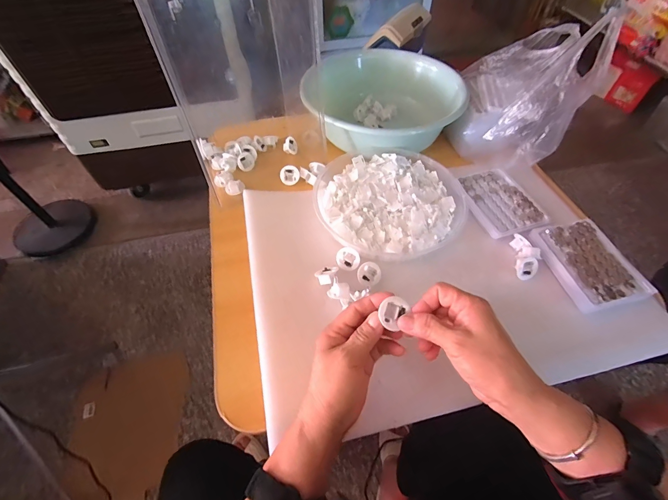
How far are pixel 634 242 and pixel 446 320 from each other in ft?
5.302

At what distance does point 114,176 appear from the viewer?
1347 millimetres

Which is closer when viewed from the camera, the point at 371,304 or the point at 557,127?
the point at 371,304

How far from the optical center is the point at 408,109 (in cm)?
70.8

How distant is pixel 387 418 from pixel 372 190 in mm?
319

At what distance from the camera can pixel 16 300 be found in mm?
1263

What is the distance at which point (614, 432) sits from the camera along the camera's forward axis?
26.8 cm

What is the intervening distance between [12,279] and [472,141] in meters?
1.749

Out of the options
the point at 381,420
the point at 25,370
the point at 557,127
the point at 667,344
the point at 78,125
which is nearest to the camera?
the point at 381,420

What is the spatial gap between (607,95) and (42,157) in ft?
10.958

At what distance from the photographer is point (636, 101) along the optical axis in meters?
1.958

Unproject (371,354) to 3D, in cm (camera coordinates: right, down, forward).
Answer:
(4.1, 11.3, 35.7)

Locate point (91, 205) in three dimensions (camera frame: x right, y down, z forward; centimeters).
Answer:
(-112.1, -20.6, 152.2)

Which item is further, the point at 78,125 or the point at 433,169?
the point at 78,125

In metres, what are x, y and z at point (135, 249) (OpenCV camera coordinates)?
(-0.834, -0.003, 1.387)

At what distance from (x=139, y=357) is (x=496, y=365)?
3.898ft

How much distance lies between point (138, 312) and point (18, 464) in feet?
1.702

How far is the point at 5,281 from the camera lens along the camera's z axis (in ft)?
4.379

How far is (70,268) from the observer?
1351mm

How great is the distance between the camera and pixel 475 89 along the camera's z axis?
624 mm

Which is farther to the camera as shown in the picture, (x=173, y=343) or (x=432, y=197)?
(x=173, y=343)

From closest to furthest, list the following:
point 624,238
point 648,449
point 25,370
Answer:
1. point 648,449
2. point 25,370
3. point 624,238

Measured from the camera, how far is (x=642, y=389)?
1.080 metres
